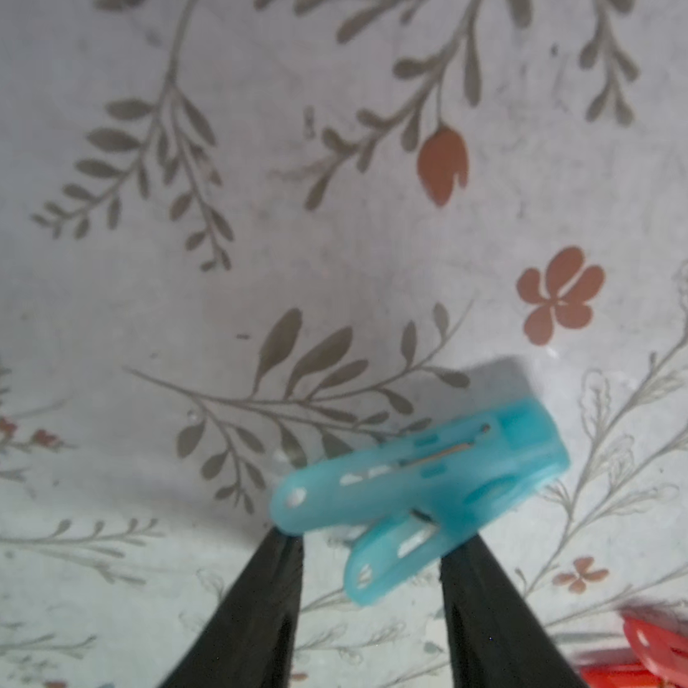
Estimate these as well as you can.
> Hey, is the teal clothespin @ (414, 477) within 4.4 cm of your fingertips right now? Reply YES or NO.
YES
